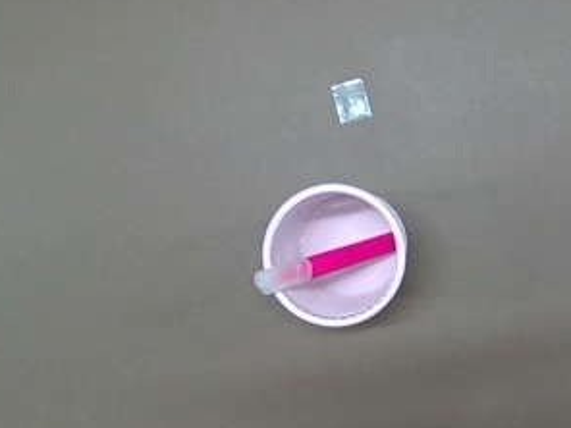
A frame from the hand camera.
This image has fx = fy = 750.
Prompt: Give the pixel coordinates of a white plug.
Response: Not visible

